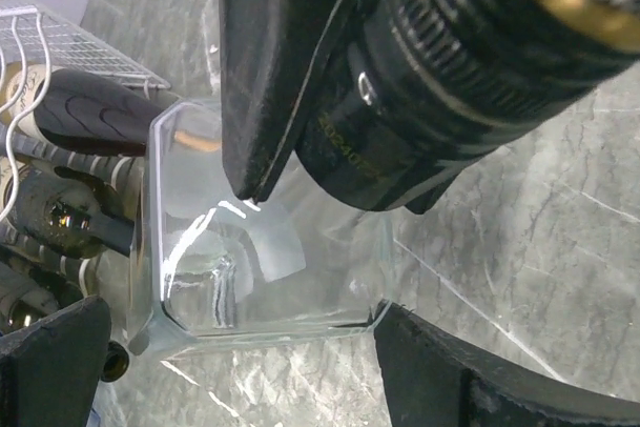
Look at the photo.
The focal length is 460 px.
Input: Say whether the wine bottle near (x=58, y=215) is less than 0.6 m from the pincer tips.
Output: yes
